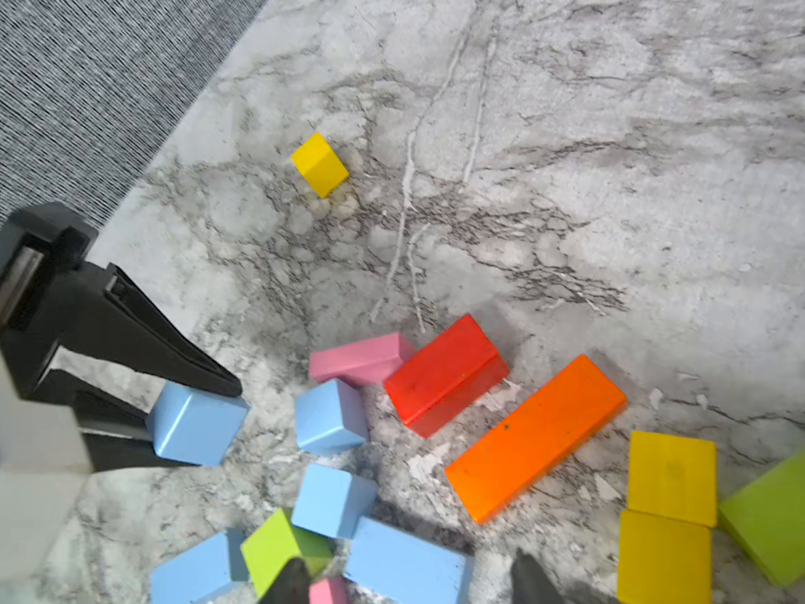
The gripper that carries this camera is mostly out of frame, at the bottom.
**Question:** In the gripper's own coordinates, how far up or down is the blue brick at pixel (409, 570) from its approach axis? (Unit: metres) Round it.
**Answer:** 0.11m down.

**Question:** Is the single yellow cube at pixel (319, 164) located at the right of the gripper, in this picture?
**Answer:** No.

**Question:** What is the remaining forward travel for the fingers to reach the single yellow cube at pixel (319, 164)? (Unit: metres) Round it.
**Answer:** 0.32m.

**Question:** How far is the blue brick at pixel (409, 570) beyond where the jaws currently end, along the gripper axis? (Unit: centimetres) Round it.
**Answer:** 9cm.

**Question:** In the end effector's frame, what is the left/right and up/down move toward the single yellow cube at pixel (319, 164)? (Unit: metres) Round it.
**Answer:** 0.08m left, 0.03m up.

